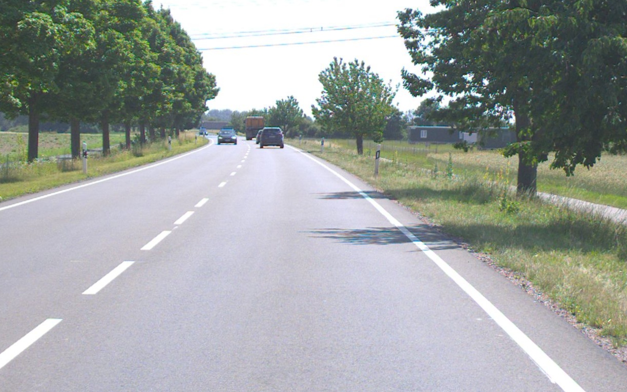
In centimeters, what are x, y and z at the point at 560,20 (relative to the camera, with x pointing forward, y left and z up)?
(2347, -332, 233)

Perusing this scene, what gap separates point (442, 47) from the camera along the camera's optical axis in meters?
44.4

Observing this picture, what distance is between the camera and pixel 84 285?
16813 mm

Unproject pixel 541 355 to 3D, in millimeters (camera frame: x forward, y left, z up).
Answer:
(11876, -1543, -1068)

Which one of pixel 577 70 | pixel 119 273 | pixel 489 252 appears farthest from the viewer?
pixel 577 70

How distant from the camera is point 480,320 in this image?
46.0 feet

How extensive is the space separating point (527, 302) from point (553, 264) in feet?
13.3

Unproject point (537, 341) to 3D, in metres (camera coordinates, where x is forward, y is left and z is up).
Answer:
(12.63, -1.61, -1.04)

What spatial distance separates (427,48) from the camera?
44013mm

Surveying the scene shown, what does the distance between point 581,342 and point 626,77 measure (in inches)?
521

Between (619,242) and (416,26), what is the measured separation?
20443 mm

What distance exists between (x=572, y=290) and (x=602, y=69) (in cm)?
898

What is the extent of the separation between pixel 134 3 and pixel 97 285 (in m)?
48.5

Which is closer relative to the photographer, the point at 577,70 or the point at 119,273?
the point at 119,273

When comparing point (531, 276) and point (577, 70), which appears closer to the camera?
point (531, 276)

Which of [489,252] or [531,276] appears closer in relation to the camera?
[531,276]

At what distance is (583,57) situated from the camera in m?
24.4

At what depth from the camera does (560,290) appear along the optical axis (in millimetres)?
16688

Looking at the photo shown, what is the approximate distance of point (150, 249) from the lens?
21.7m

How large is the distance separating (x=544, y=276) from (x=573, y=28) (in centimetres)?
808

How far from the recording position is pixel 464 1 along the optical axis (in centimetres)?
4059

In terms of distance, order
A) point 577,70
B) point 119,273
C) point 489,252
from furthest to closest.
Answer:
point 577,70 > point 489,252 > point 119,273

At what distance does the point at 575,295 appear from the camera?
52.6ft
